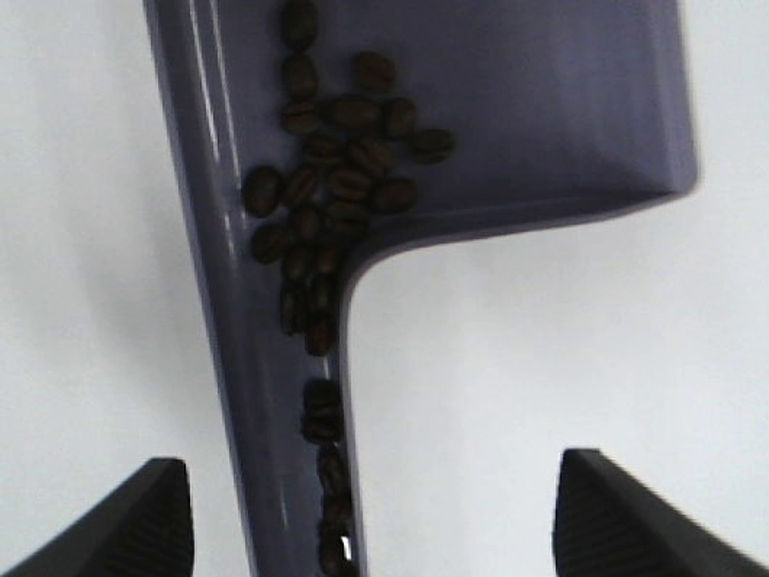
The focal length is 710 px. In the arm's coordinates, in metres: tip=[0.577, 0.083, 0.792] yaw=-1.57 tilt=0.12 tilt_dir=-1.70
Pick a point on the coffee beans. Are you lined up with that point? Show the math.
Coffee beans: pixel (337, 160)
Where the gripper would land: (328, 309)
Error right in the image ≈ 0.003 m
Error up in the image ≈ 0.041 m
Image right, in the arm's axes = (cos(yaw), sin(yaw)) = (cos(-1.57), sin(-1.57)) = (0.001, -1.000)
Image up, in the arm's axes = (-sin(yaw), cos(yaw)) = (1.000, 0.001)
Move = error right · image right + error up · image up = 0.003 · (0.001, -1.000) + 0.041 · (1.000, 0.001) = (0.041, -0.003) m
Goal = tip + move = (0.577, 0.083) + (0.041, -0.003) = (0.618, 0.080) m
Distance to move = √(0.041² + (-0.003)²) = 0.041 m
Lined up (within 0.02 m)? 0.041 ≥ 0.02, so no
